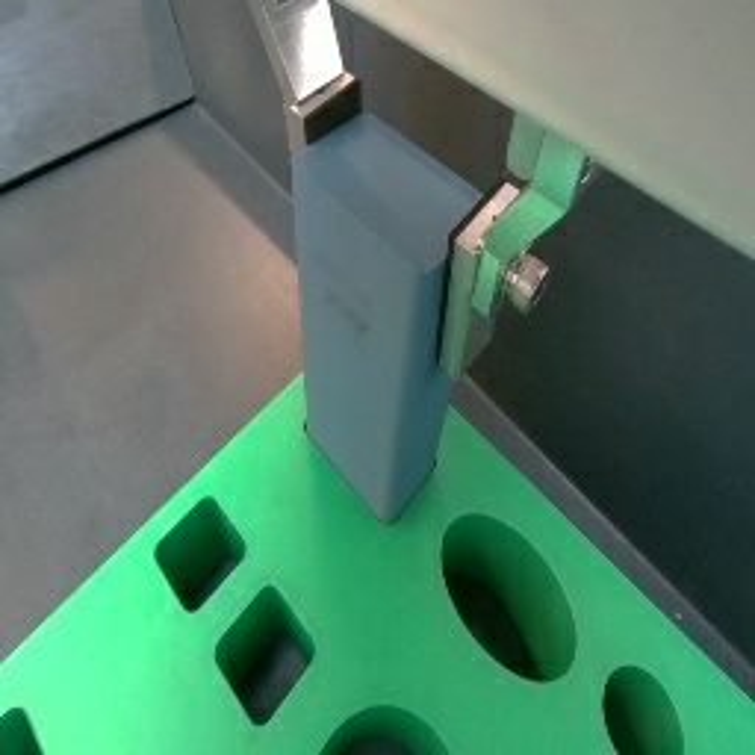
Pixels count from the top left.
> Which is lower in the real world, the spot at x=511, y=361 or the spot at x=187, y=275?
spot at x=187, y=275
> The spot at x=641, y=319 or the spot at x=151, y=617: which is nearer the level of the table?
spot at x=151, y=617
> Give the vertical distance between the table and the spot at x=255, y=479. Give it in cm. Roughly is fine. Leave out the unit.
5
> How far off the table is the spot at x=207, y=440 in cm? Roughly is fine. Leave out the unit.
0
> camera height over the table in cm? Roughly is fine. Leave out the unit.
22
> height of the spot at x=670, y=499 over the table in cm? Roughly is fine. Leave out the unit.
3
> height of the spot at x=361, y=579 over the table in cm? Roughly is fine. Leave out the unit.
5
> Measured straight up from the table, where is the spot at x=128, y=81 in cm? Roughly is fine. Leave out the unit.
2
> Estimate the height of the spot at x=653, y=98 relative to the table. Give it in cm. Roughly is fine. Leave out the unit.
19
